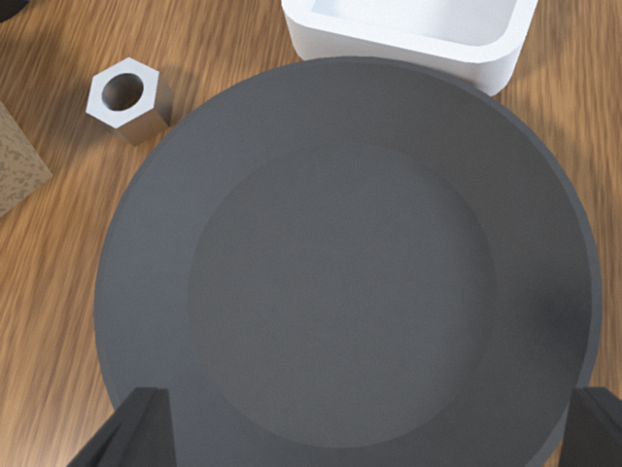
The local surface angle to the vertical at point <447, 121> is 51 degrees.
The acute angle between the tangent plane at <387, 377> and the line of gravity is 90 degrees.
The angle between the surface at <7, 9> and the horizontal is 70 degrees.
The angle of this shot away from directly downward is 21 degrees.
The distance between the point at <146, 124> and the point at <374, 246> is 14 centimetres.
